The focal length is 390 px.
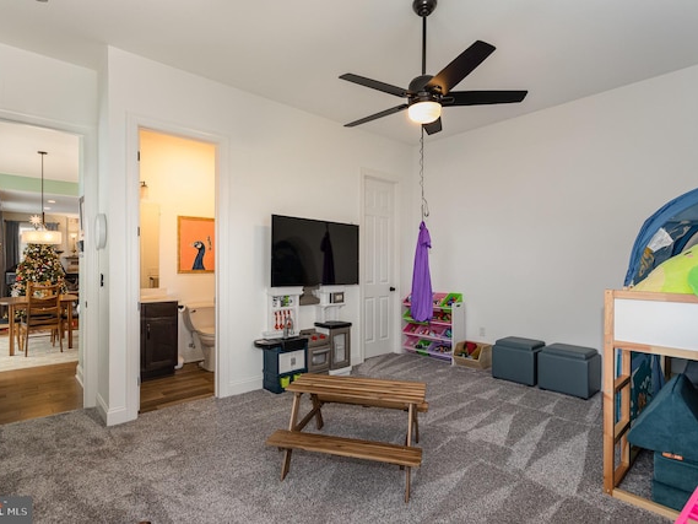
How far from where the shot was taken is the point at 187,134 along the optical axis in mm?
3456

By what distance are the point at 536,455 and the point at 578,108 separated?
3.46 meters

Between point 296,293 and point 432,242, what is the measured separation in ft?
7.38

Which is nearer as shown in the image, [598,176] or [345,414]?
[345,414]

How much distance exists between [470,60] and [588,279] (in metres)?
2.90

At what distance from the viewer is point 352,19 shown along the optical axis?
2.71 m

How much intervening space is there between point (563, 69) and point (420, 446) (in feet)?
11.1

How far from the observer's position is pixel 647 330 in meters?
2.10

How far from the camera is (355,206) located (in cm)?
494

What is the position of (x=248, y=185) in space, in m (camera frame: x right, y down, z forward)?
(-1.01, -0.76, 3.87)

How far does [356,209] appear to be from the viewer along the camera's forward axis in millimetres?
4957

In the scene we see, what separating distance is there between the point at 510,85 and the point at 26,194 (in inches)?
353

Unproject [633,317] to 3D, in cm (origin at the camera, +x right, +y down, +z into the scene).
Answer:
(154, 30, 214)

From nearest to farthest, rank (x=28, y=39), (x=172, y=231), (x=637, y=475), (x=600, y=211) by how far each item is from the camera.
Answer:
(x=637, y=475) → (x=28, y=39) → (x=600, y=211) → (x=172, y=231)

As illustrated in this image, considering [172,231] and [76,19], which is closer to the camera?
[76,19]

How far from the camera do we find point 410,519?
1.93 m

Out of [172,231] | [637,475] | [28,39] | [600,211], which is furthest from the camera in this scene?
[172,231]

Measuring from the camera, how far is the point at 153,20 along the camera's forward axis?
2.70 metres

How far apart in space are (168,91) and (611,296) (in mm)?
3638

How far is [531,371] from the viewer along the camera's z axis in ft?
13.3

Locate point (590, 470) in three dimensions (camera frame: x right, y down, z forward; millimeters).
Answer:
(1480, 1279, 2422)

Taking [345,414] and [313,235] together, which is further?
[313,235]

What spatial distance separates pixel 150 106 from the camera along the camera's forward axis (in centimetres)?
323
